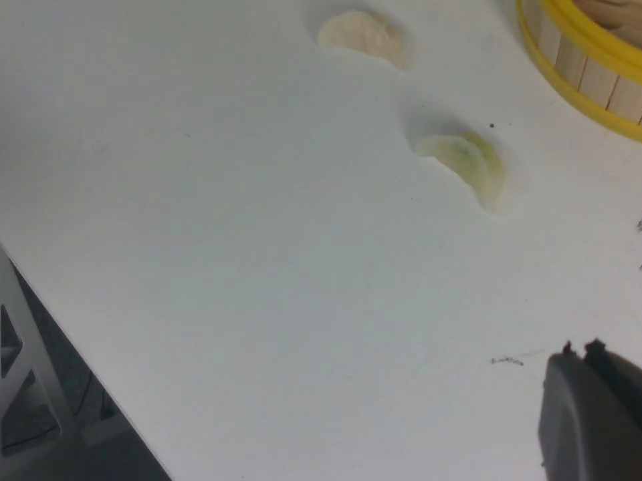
more distant of the spot at pixel column 267, row 128 / the spot at pixel column 460, row 432: The spot at pixel column 267, row 128
the spot at pixel column 506, row 153 depth (from camera): 36.0 cm
the spot at pixel column 281, row 359 z distance from camera: 36.0 cm
the spot at pixel column 562, row 198 observed depth: 34.3 cm
greater camera distance (the spot at pixel column 576, row 418, the spot at pixel column 588, row 209): The spot at pixel column 588, row 209
Euclidean distance the spot at pixel column 460, row 432 to the spot at pixel column 562, row 198: 14.4 cm
the spot at pixel column 506, row 153 ↔ the spot at pixel column 267, row 128 distance: 15.7 cm
